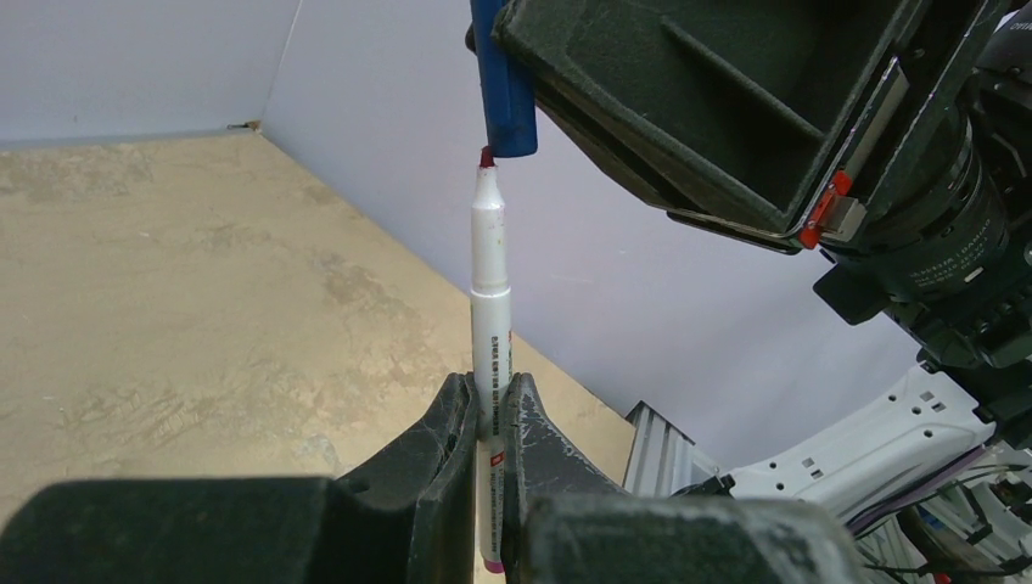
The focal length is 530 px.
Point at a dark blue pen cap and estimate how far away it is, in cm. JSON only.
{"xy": [506, 79], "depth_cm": 10.4}
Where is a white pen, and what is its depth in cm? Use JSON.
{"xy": [488, 292], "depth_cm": 12.3}
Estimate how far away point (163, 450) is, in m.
0.37
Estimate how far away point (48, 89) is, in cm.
53.2
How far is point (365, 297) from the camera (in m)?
0.63
